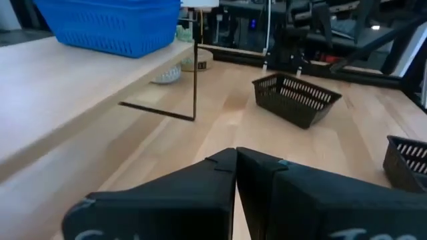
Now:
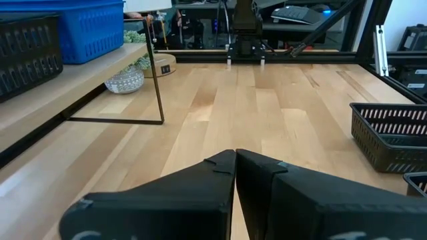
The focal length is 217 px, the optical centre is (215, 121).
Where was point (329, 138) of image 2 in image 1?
[358, 166]
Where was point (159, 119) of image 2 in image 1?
[191, 115]
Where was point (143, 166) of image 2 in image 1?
[172, 159]
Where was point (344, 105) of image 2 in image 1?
[380, 134]
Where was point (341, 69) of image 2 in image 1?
[381, 93]
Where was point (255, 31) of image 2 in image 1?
[297, 39]
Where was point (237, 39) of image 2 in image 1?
[275, 44]
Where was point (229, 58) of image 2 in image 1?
[265, 63]
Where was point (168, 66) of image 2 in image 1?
[205, 62]
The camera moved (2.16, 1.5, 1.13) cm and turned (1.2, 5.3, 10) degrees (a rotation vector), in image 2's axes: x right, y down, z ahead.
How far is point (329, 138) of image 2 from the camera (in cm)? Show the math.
Match in image 1: (358, 166)
Lens distortion: small
With the camera's turn undone = (358, 166) rotated by (-1.2, -5.3, -10) degrees = (337, 146)
Parallax in x = 337 − 329 = 8 px, too small to triangulate
Estimated depth ≈ 39.6 cm
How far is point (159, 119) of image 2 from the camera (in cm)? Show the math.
Match in image 1: (191, 115)
Lens distortion: small
With the camera's turn undone = (191, 115) rotated by (-1.2, -5.3, -10) degrees = (170, 126)
Parallax in x = 170 − 159 = 11 px
Pixels from centre = 170 − 215 = -45 px
Depth = (focal length × move right − pixels from centre × move ahead) ÷ parallax = (217 × 2.16 − (-45) × 1.13) ÷ 11 = (468.72 − (-50.85)) ÷ 11 = 519.57 ÷ 11 = 47.2 cm
